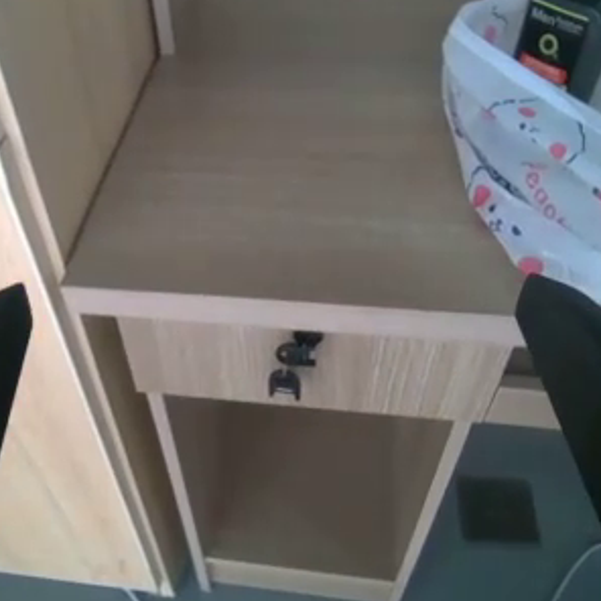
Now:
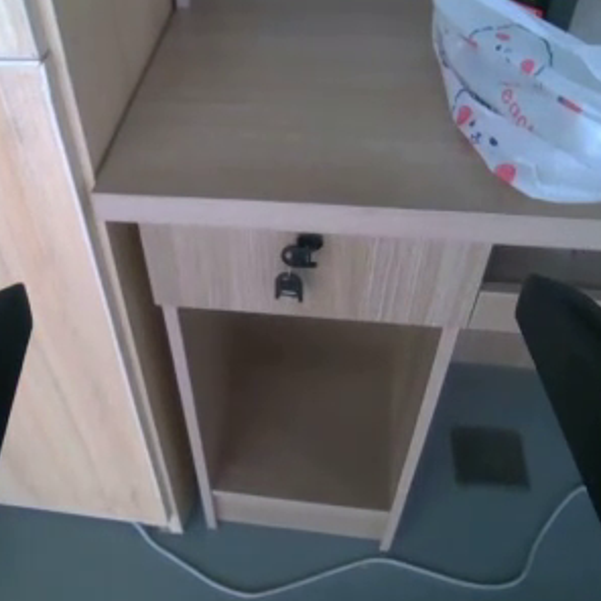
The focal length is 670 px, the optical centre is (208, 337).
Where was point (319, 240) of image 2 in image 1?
[318, 336]
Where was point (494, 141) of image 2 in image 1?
[517, 230]
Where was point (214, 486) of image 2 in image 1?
[207, 553]
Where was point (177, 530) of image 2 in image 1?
[169, 594]
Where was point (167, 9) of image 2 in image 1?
[149, 58]
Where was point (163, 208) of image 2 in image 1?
[143, 303]
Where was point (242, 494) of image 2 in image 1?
[237, 561]
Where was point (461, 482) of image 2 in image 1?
[469, 538]
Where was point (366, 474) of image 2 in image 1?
[371, 544]
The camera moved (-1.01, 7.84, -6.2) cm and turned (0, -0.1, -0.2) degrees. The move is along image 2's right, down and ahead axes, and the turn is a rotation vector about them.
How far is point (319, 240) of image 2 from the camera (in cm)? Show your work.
Same point in image 1: (318, 336)
Lens distortion: small
With the camera's turn undone = (318, 336) rotated by (0, 0.1, 0.2) degrees = (319, 336)
Shift in y = 336 - 240 = 96 px
Pixels from centre = 336 - 337 = -1 px
Depth = (focal length * move down - pixels from centre * move ahead) / shift = (670 * 7.84 - (-1) * (-6.2)) / 96 = (5252.8 - 6.2) / 96 = 5246.6 / 96 = 54.7 cm
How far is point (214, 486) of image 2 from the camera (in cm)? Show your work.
Same point in image 1: (207, 553)
Lens distortion: small
With the camera's turn undone = (207, 553) rotated by (0, 0.1, 0.2) degrees = (207, 553)
Shift in y = 553 - 486 = 67 px
Pixels from centre = 553 - 337 = 216 px
Depth = (focal length * move down - pixels from centre * move ahead) / shift = (670 * 7.84 - 216 * (-6.2)) / 67 = (5252.8 - (-1339.2)) / 67 = 6592 / 67 = 98.4 cm
